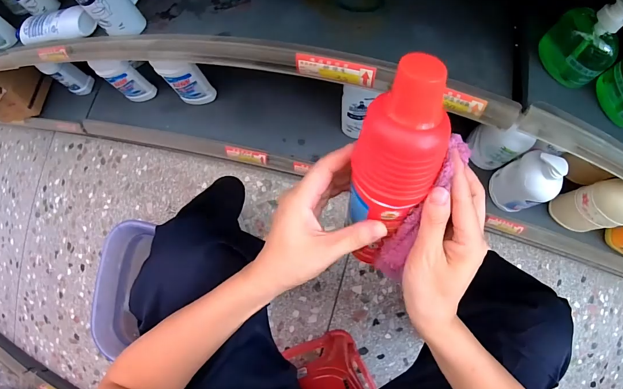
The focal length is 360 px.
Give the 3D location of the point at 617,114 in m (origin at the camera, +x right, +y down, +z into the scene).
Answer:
(0.390, -0.124, 0.323)

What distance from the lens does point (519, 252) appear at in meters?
0.798

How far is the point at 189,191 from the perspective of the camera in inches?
34.87

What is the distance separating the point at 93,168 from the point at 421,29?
0.956 m

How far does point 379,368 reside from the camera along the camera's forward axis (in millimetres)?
770

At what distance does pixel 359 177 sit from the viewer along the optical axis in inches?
10.64

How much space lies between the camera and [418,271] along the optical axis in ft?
0.865

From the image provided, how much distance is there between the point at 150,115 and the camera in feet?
2.642

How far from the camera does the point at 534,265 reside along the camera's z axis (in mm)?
790

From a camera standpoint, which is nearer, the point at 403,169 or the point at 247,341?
the point at 403,169

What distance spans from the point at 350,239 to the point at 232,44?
30.1 cm

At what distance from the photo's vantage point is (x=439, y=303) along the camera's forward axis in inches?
10.37

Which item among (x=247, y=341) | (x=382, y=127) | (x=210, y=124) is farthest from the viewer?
(x=210, y=124)

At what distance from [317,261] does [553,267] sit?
2.714ft

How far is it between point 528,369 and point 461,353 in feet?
0.438

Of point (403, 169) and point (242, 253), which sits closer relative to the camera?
point (403, 169)

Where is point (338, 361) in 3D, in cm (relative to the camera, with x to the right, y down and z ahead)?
(5.0, 32.2, 63.1)

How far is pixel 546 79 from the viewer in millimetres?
363

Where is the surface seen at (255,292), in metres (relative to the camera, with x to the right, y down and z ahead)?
(-0.051, 0.087, 0.305)

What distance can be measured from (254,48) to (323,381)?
1.841 feet

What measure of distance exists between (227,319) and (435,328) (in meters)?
0.189

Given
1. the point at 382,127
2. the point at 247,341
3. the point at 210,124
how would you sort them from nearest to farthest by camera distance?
the point at 382,127 → the point at 247,341 → the point at 210,124
